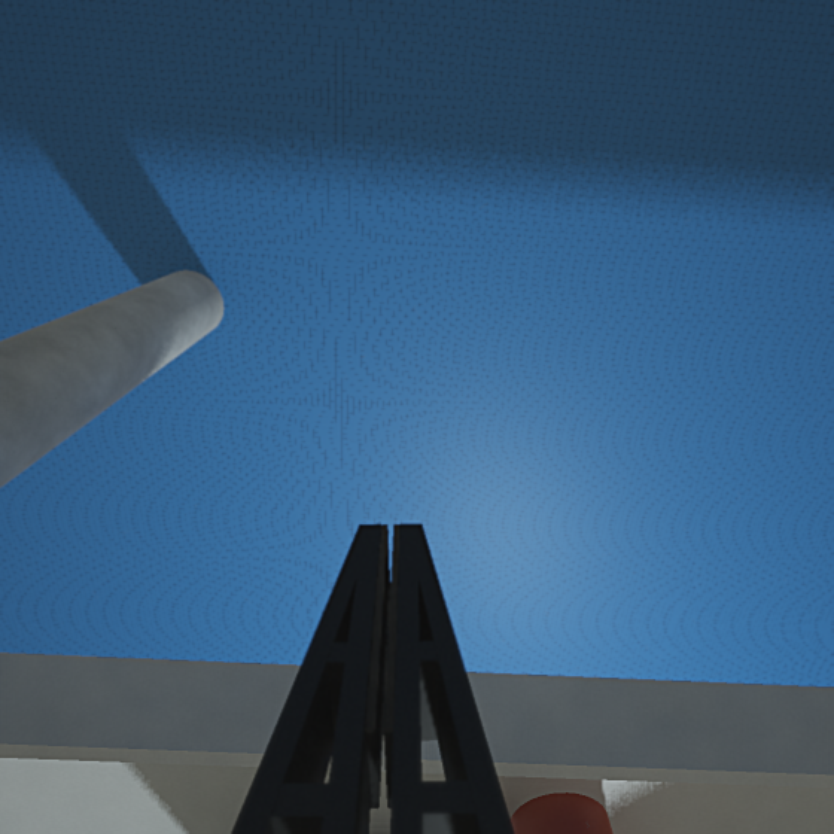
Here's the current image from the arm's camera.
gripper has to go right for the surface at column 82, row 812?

no

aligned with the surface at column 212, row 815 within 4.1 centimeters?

no

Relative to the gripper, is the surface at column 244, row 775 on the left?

yes

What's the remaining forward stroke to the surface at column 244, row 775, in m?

0.008 meters in the pointing direction.

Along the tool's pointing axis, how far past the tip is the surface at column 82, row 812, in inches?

The surface at column 82, row 812 is 0.3 inches ahead.

